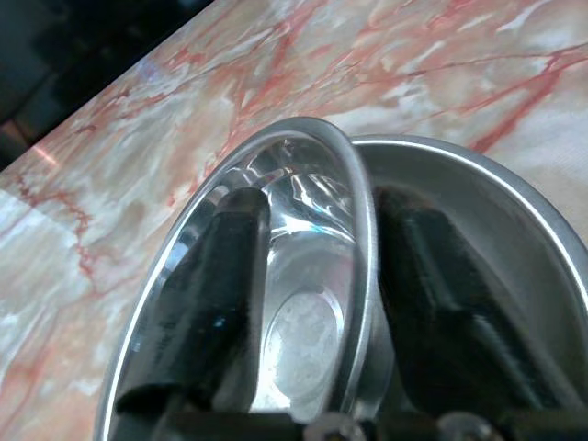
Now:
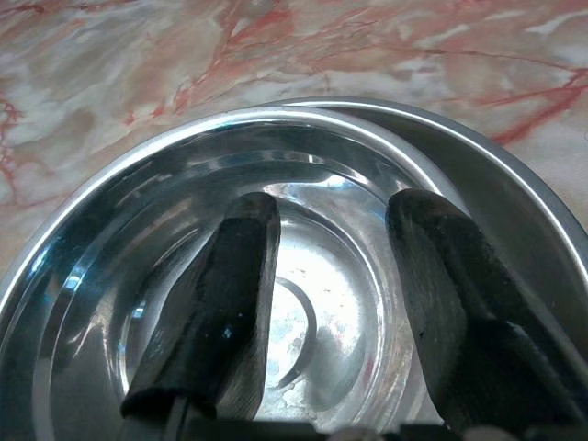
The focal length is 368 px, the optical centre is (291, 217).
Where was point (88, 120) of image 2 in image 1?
[140, 210]
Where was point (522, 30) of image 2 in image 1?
[494, 31]
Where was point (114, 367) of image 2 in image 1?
hidden
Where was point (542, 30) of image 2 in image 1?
[513, 26]
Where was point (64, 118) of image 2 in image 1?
[122, 213]
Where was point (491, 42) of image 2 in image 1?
[467, 50]
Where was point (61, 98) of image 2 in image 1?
[117, 197]
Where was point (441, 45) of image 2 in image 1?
[422, 66]
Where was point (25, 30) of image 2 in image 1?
[84, 148]
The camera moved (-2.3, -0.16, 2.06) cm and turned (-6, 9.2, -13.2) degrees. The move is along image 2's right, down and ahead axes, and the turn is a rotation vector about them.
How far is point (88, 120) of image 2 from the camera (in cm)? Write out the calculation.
Same point in image 1: (140, 210)
Lens distortion: small
Without the rotation = (140, 210) rotated by (6, -9.2, 13.2) degrees = (74, 124)
Disparity in x = 74 − 88 = -14 px
Pixels from centre = 74 − 291 = -217 px
Depth = (focal length × move right − pixels from centre × move ahead) / disparity = (368 × (-2.3) − (-217) × 2.06) / (-14) = (-846.4 − (-447.02)) / (-14) = -399.38 / (-14) = 28.5 cm
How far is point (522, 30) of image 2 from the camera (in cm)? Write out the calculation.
Same point in image 1: (494, 31)
Lens distortion: small
Without the rotation = (494, 31) rotated by (6, -9.2, 13.2) degrees = (470, 42)
Disparity in x = 470 − 522 = -52 px
Pixels from centre = 470 − 291 = 179 px
Depth = (focal length × move right − pixels from centre × move ahead) / disparity = (368 × (-2.3) − 179 × 2.06) / (-52) = (-846.4 − 368.74) / (-52) = -1215.14 / (-52) = 23.4 cm
